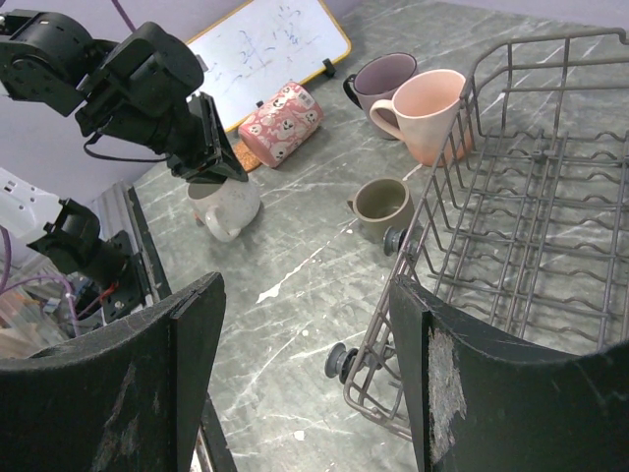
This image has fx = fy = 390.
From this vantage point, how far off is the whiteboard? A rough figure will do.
About 0.74 m.

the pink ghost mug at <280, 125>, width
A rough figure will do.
About 0.08 m.

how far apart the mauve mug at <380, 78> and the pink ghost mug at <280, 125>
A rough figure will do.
About 0.16 m.

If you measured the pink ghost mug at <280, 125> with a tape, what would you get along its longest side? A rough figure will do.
About 0.13 m.

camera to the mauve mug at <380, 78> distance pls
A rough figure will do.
About 0.57 m.

